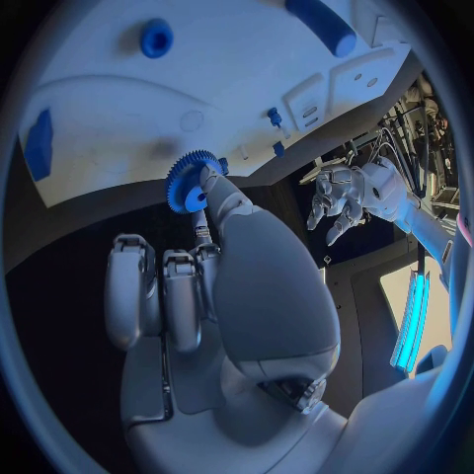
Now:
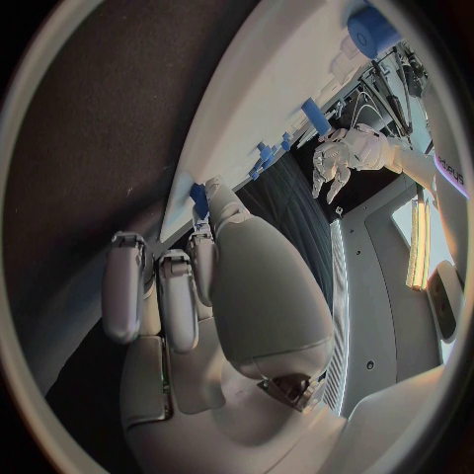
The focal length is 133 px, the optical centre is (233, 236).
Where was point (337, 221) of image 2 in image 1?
[323, 269]
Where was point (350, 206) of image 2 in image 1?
[339, 258]
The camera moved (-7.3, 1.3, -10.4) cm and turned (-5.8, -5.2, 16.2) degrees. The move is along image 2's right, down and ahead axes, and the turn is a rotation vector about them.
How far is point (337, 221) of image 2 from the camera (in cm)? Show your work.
Same point in image 1: (323, 269)
Lens distortion: too large to triangulate
Depth by eye ≈ 266.0 cm
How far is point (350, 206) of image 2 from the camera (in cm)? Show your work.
Same point in image 1: (339, 258)
Lens distortion: too large to triangulate
Depth by eye ≈ 243.6 cm
